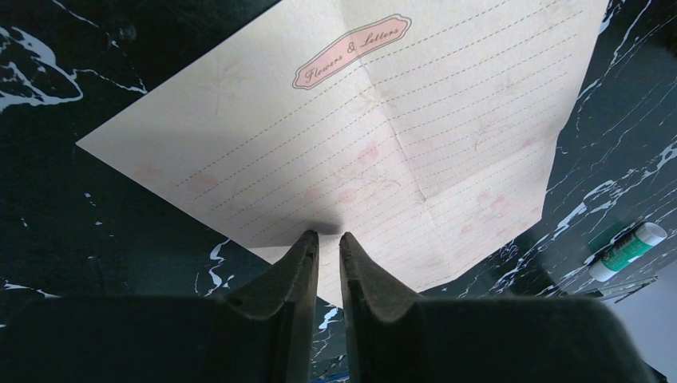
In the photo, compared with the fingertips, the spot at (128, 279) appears lower.
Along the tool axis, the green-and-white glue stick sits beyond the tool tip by 10 cm.
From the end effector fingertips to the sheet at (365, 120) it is 6 cm.
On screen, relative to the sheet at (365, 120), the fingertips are lower.
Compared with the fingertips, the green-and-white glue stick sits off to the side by 30 cm to the right.
